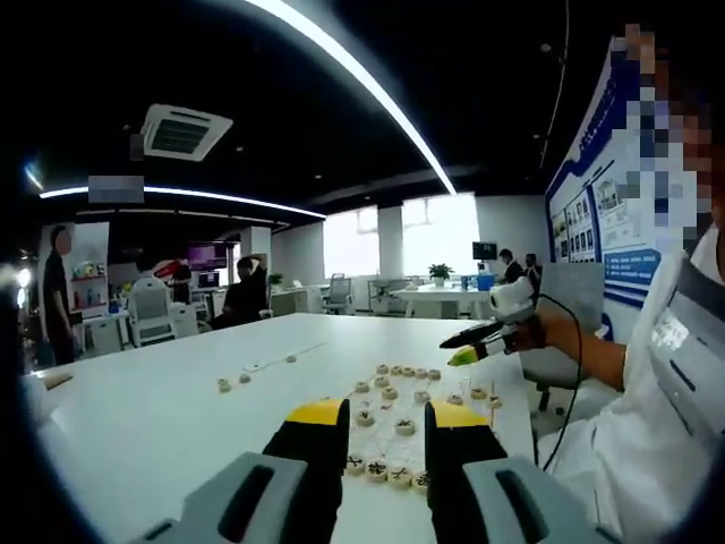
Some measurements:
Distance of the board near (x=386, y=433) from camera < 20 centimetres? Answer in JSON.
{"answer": false}
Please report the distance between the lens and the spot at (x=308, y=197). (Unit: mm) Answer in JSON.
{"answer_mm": 4891}
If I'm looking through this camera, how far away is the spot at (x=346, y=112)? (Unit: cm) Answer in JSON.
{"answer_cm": 219.8}
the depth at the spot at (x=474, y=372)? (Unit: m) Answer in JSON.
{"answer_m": 0.460}
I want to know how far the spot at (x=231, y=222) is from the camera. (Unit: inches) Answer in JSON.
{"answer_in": 221.6}
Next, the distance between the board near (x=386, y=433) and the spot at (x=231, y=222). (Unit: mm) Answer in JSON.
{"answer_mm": 7124}
